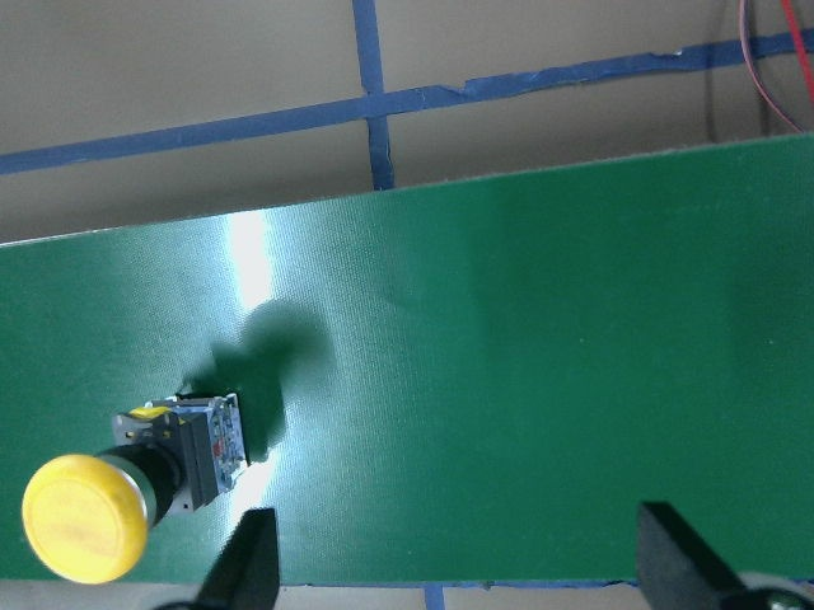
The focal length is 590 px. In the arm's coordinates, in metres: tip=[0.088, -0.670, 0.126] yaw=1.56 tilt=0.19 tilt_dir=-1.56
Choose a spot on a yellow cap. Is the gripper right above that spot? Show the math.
Yellow cap: pixel (83, 507)
Spot straight below the gripper: (471, 443)
Error right in the picture ~ -0.112 m
Error up in the picture ~ -0.004 m
Picture right, in the arm's axes = (cos(yaw), sin(yaw)) = (cos(1.56), sin(1.56)) = (0.011, 1.000)
Picture up, in the arm's axes = (-sin(yaw), cos(yaw)) = (-1.000, 0.011)
Move = error right * picture right + error up * picture up = -0.112 * (0.011, 1.000) + (-0.004) * (-1.000, 0.011) = (0.003, -0.112) m
Goal = tip + move = (0.088, -0.670) + (0.003, -0.112) = (0.091, -0.782) m
Length of the move = sqrt(0.003**2 + (-0.112)**2) = 0.112 m
Lined up (within 0.02 m)? 0.112 >= 0.02, so no
